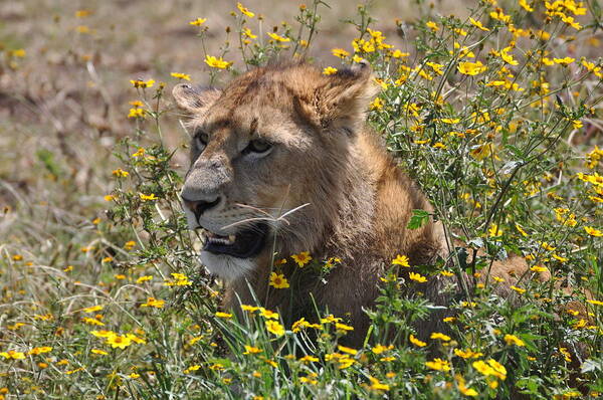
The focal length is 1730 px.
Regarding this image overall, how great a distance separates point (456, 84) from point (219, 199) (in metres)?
1.77

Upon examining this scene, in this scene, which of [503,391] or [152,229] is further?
[152,229]

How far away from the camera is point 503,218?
912cm

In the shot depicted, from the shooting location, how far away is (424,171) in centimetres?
893

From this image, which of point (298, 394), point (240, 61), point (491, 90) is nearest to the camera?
point (298, 394)

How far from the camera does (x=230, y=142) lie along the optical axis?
8711mm

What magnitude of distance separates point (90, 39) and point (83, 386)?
49.7 feet

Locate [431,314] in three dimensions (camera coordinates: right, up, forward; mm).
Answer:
(635, -557, 8453)

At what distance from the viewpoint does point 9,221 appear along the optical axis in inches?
537

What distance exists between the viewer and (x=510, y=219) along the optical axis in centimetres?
958

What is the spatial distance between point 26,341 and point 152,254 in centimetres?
159

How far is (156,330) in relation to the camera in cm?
807

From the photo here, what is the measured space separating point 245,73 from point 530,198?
1.80 meters

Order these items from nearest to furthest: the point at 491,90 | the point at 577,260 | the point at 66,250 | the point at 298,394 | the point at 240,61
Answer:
the point at 298,394
the point at 577,260
the point at 491,90
the point at 66,250
the point at 240,61

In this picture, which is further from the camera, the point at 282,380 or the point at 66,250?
the point at 66,250

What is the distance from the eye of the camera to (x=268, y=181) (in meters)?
8.53

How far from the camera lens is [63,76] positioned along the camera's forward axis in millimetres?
20703

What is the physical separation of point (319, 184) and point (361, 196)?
229mm

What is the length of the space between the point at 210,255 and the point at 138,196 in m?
1.03

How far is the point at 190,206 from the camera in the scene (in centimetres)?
830

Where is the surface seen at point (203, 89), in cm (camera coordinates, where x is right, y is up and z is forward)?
(-57, 64, 1002)

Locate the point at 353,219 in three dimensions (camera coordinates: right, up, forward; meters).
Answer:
(0.26, -0.10, 8.65)

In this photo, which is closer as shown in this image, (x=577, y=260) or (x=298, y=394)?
(x=298, y=394)
